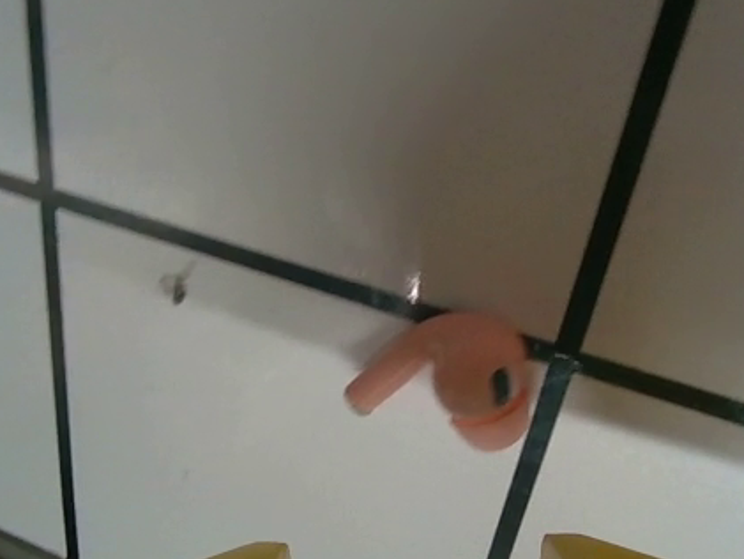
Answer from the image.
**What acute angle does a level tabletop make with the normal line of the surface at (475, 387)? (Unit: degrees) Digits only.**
72

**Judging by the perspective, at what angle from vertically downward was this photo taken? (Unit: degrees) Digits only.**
30

